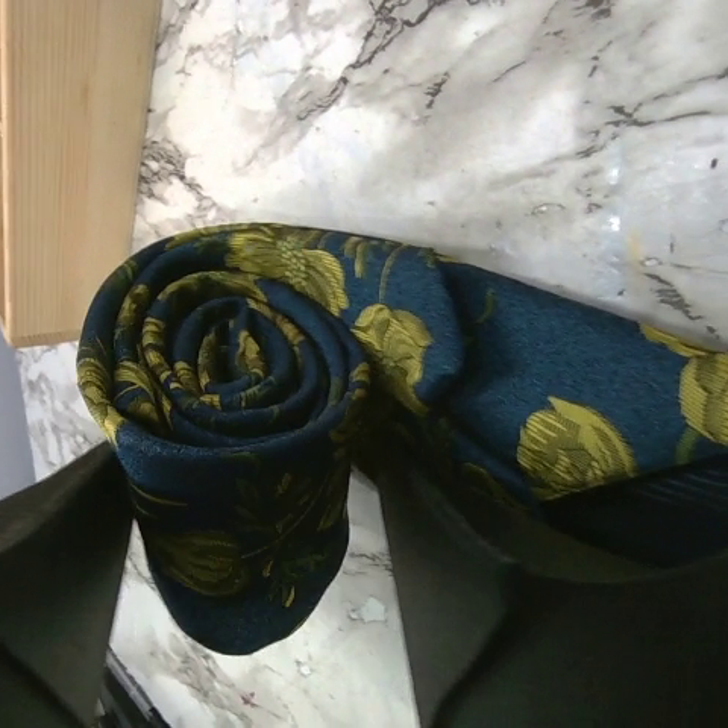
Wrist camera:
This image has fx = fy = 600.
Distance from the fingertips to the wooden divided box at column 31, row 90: 16 centimeters.
